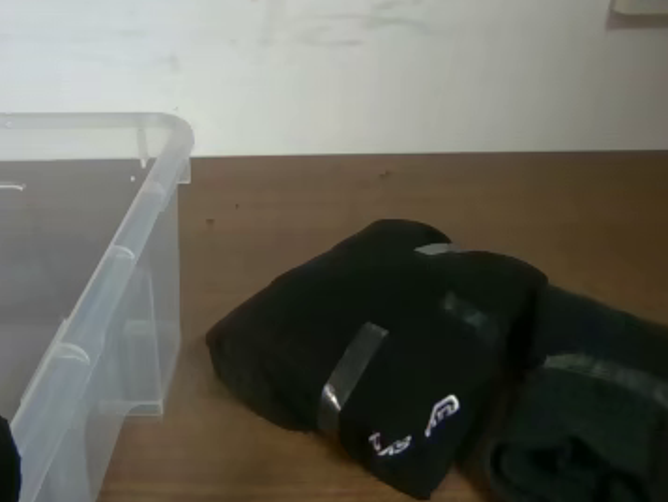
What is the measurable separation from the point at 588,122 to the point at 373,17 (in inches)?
10.00

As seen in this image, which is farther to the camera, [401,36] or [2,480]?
[401,36]

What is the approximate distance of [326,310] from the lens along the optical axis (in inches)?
12.78

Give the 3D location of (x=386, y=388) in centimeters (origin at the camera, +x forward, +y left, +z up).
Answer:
(28.6, -2.4, -6.4)

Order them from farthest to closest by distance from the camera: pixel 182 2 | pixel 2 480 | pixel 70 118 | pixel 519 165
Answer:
1. pixel 519 165
2. pixel 182 2
3. pixel 70 118
4. pixel 2 480

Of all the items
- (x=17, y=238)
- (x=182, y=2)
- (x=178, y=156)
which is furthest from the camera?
(x=182, y=2)

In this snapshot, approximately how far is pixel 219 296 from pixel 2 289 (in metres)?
0.135

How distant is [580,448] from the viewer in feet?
0.857

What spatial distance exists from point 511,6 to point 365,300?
0.377m

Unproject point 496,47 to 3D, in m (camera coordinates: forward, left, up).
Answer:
(0.584, -0.156, 0.196)

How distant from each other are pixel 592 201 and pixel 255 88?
33.0 centimetres

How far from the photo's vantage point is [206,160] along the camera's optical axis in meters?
0.609

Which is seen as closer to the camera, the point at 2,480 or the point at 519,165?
the point at 2,480

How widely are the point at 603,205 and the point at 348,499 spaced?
1.262 ft

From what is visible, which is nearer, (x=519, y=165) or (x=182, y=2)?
(x=182, y=2)

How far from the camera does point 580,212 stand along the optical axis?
0.538m

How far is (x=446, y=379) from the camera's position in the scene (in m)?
0.293

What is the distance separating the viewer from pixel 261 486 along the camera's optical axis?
0.289 meters

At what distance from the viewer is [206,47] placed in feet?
1.829

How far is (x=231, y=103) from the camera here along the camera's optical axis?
58.9 cm

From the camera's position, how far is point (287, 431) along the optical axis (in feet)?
1.039

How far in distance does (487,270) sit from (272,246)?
17.5 cm

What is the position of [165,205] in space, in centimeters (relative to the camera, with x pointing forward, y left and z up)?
(26.1, 7.4, 2.0)
